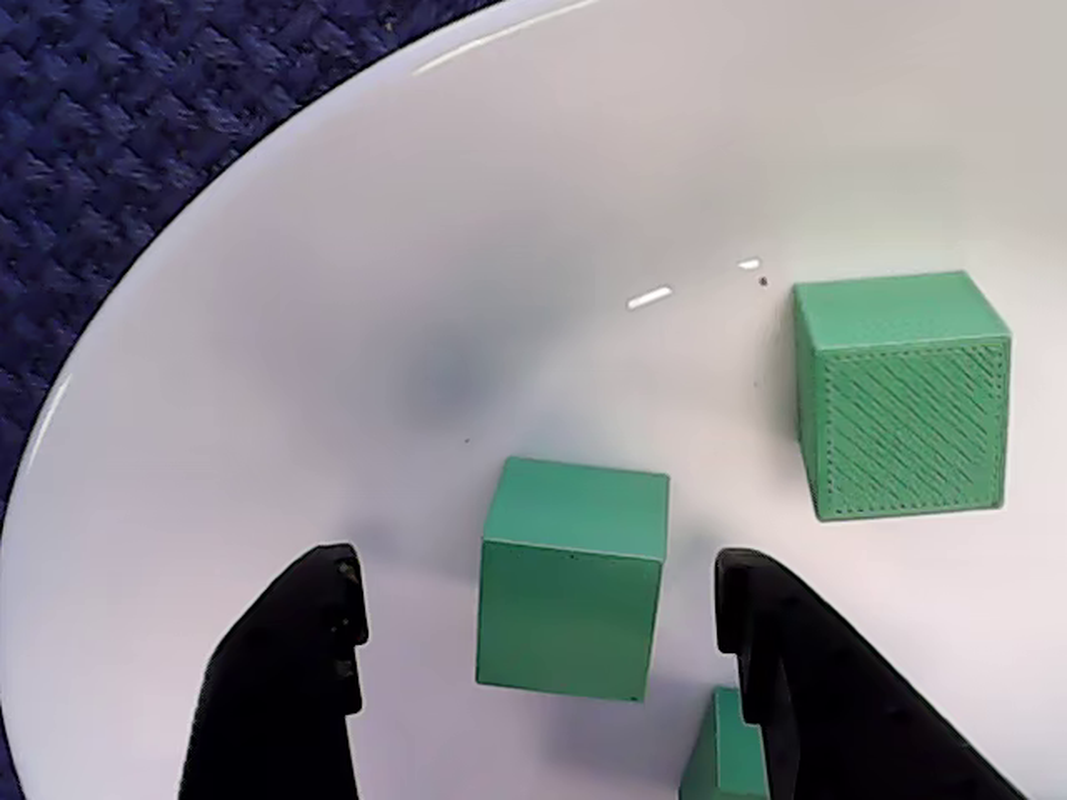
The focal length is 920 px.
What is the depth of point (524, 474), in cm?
11.4
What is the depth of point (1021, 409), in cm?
11.1
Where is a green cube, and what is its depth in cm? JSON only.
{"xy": [576, 534], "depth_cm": 10.2}
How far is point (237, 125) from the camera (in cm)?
10.2
